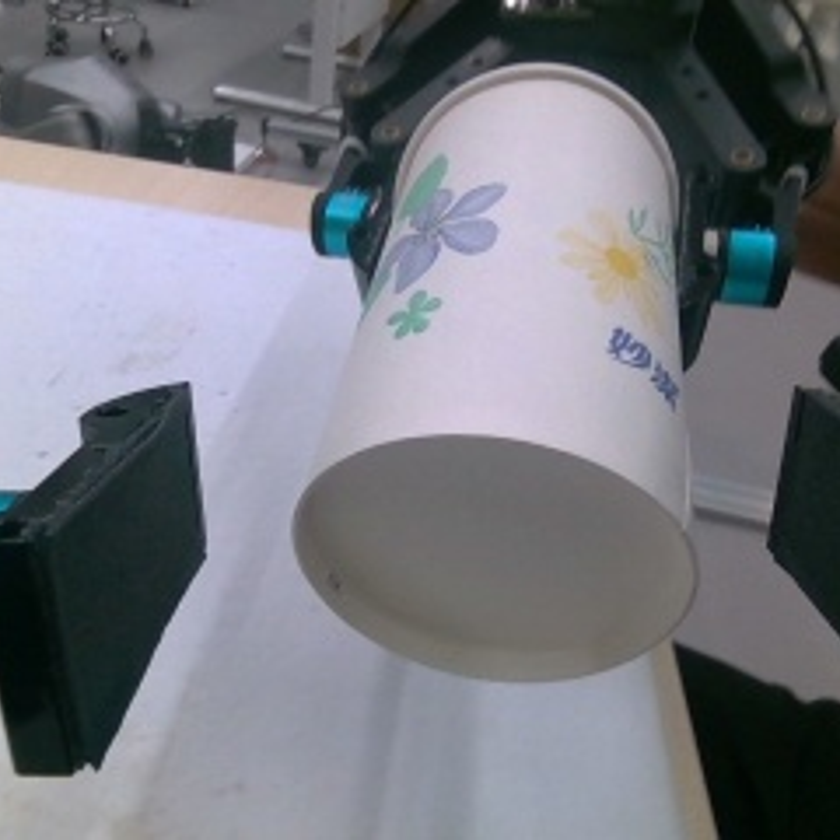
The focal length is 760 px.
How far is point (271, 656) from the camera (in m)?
0.229
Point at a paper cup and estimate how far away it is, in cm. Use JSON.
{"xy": [488, 523], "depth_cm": 9.7}
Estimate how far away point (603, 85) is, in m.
0.140
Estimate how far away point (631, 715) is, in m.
0.233
